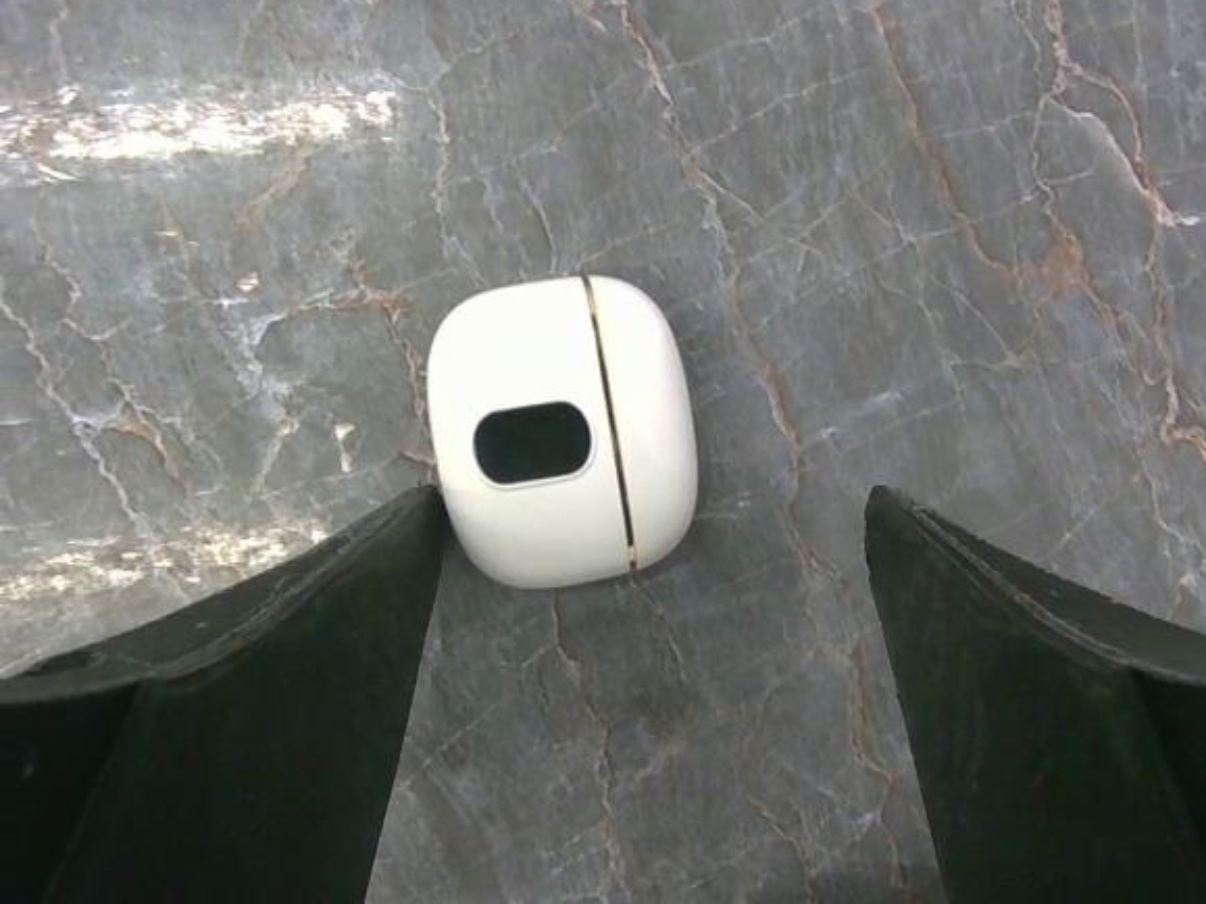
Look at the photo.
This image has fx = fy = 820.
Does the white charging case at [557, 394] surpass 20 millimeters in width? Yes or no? Yes.
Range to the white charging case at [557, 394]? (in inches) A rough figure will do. 5 inches.
